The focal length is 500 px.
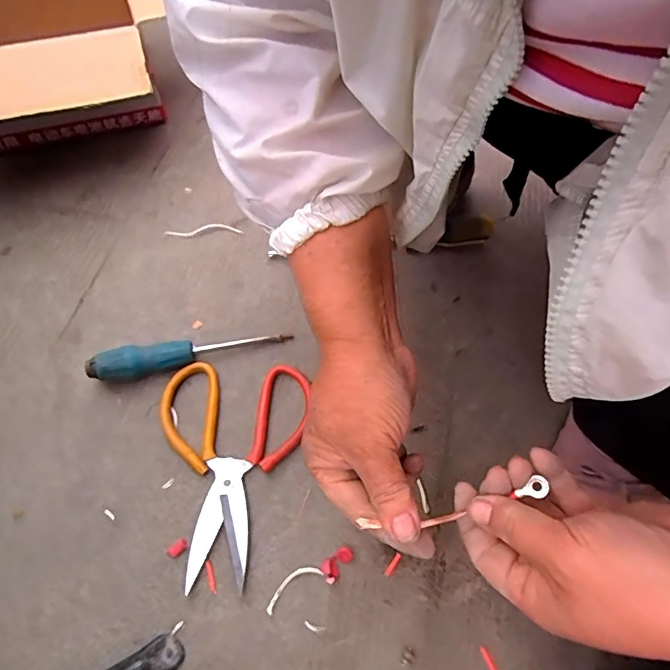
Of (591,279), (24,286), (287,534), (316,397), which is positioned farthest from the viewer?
(24,286)

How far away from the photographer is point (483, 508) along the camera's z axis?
0.274 m

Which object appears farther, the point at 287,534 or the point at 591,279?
the point at 287,534

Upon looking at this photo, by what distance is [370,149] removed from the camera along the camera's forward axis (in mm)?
297

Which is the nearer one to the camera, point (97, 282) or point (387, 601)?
point (387, 601)

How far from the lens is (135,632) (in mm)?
380

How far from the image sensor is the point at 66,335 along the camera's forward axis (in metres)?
0.503

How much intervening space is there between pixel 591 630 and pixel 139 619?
12.81 inches

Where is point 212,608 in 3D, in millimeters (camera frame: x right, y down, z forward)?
(-96, 214, 388)

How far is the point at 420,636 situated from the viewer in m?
0.382

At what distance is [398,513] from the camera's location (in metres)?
0.275

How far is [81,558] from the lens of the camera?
1.332ft

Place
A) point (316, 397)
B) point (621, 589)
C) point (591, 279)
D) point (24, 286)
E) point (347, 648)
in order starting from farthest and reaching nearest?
point (24, 286)
point (347, 648)
point (316, 397)
point (621, 589)
point (591, 279)

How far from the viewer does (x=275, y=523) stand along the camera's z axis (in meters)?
0.422

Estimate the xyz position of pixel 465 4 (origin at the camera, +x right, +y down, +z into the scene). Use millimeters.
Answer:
(49, -123, 184)

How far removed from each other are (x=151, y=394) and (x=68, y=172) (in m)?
0.337

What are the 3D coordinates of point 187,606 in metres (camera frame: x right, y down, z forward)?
(-0.116, 0.213, 0.388)

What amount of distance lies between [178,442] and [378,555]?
0.654 ft

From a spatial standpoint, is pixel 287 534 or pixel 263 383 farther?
pixel 263 383

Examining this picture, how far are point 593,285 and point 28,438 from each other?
47.8cm

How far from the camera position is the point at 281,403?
1.558 feet

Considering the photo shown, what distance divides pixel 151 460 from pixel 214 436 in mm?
60

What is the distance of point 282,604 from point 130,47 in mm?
576
